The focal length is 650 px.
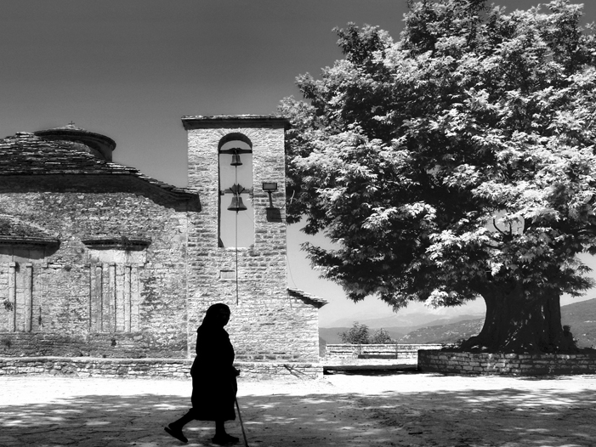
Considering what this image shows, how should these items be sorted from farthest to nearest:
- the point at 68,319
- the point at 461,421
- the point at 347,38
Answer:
the point at 347,38, the point at 68,319, the point at 461,421

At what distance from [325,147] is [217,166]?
3793 millimetres

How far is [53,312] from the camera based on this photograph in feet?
57.9

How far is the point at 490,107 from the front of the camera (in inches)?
743

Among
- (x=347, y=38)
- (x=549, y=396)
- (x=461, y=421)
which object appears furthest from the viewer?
(x=347, y=38)

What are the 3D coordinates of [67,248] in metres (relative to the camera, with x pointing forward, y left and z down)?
(17.87, 6.30, 0.69)

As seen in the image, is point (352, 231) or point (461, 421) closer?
point (461, 421)

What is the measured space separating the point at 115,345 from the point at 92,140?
8.00m

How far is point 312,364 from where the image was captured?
16896 millimetres

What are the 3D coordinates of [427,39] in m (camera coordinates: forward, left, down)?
(21.32, -4.22, -6.01)

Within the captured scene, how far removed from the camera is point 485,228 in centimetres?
1857

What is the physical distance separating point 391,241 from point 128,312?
7.96 m

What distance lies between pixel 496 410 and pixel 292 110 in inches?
571

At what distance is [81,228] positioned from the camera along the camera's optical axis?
58.8 feet

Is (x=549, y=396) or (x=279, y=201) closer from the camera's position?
(x=549, y=396)

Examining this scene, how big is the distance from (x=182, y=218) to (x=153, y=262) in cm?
142

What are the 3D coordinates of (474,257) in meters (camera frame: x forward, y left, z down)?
(18.96, -5.13, 1.00)

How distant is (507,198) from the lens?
18409mm

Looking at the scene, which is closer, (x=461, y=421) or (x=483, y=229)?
(x=461, y=421)

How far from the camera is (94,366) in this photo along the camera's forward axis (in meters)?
16.8

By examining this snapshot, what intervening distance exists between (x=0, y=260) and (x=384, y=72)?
40.8 ft

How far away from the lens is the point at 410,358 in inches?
1161

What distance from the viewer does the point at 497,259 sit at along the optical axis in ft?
61.0
